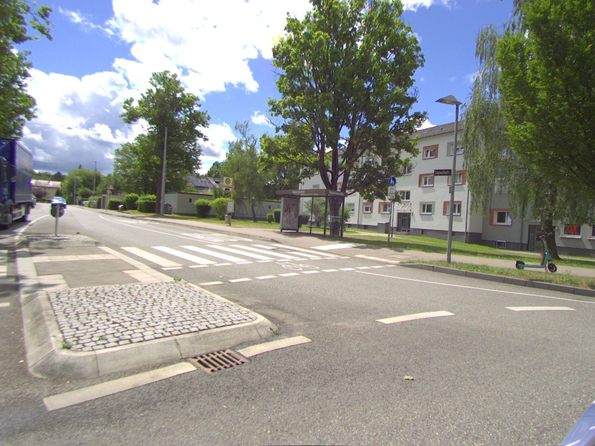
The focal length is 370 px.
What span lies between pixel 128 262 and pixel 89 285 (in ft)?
11.2

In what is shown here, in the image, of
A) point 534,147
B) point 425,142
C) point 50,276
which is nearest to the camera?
point 50,276

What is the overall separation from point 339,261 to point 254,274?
373cm

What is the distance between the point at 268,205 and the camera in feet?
188

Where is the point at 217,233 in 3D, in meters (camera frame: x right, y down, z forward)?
(-4.16, 0.55, 19.39)

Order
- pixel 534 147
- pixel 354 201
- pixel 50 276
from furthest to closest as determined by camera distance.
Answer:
1. pixel 354 201
2. pixel 534 147
3. pixel 50 276

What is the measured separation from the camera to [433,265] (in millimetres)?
11105

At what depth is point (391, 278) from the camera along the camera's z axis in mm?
8902

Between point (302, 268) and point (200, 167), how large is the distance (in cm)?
3644

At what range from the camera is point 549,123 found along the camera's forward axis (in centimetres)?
908

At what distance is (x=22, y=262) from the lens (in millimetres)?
8580

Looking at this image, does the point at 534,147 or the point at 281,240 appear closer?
the point at 534,147

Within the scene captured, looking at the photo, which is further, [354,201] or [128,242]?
[354,201]

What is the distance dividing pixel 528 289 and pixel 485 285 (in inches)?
38.8

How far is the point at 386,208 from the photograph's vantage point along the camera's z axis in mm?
42990

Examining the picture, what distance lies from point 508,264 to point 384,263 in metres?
4.35

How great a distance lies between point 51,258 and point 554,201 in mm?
23058

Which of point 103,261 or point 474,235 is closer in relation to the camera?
point 103,261

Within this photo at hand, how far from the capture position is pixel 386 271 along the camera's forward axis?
9.83 meters

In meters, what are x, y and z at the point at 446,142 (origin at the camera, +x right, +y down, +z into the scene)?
(14.36, -7.48, 35.19)

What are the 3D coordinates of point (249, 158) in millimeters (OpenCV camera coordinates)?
(-5901, -7700, 46020)

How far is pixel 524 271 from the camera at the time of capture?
1024 cm

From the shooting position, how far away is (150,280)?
7.47 metres
